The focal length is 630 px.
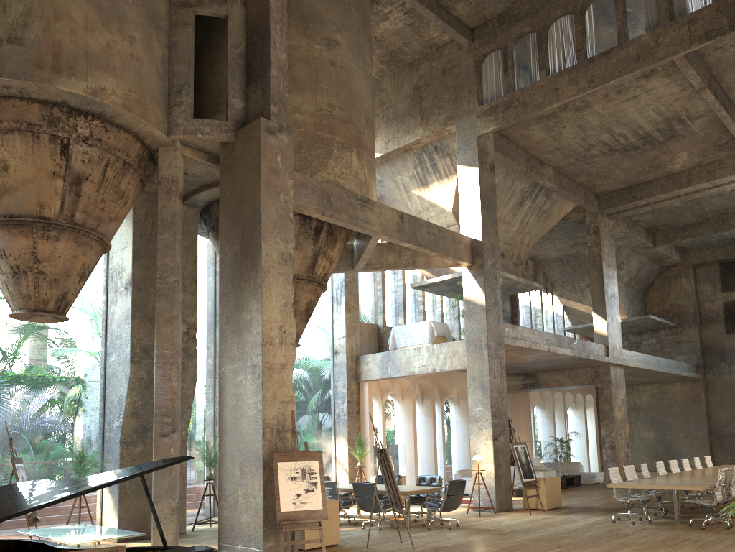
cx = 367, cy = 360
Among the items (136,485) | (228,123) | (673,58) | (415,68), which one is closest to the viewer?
(228,123)

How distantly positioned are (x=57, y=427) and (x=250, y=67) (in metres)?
36.0

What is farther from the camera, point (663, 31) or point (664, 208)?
point (664, 208)

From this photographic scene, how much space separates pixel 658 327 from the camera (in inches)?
1067

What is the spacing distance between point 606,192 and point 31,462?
34.7 m

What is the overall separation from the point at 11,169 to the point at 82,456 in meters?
4.77

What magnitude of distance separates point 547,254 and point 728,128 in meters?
10.2

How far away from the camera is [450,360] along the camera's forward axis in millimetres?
15593

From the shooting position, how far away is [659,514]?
42.7 ft

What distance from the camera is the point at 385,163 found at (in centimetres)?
1765

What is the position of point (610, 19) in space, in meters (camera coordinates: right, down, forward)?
(7.07, -9.94, 18.35)

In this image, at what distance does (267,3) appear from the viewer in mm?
9807

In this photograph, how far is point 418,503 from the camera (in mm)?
12932

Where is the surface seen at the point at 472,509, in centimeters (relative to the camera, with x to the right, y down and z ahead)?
(245, 345, 1468)

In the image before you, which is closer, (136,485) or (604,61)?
(136,485)

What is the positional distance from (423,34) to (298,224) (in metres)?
6.97

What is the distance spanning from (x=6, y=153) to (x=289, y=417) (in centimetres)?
530

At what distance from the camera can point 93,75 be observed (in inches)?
337

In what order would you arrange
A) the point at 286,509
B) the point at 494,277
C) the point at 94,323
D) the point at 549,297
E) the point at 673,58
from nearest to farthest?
1. the point at 286,509
2. the point at 673,58
3. the point at 494,277
4. the point at 549,297
5. the point at 94,323

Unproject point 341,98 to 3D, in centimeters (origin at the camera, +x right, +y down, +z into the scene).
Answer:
(-51, -508, 1218)

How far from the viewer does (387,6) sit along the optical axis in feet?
47.7

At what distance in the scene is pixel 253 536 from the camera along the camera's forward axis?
8.79 metres

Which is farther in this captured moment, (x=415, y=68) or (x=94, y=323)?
(x=94, y=323)
